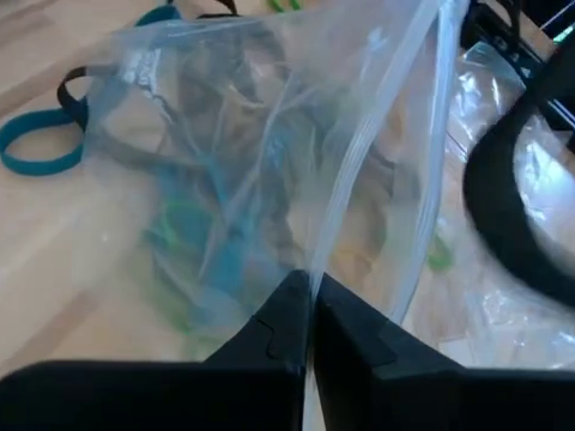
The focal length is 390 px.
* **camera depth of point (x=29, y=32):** 25 centimeters
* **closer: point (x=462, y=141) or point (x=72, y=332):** point (x=72, y=332)
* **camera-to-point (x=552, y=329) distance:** 35 centimeters
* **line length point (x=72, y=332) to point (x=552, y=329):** 38 centimeters
